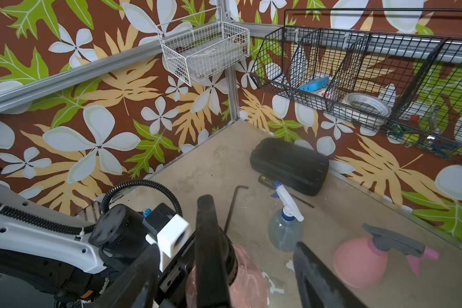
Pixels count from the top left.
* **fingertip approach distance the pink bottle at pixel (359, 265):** 0.160 meters
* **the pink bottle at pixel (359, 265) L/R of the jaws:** right
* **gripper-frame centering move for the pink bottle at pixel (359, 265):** right: 0.270 meters; down: 0.257 meters
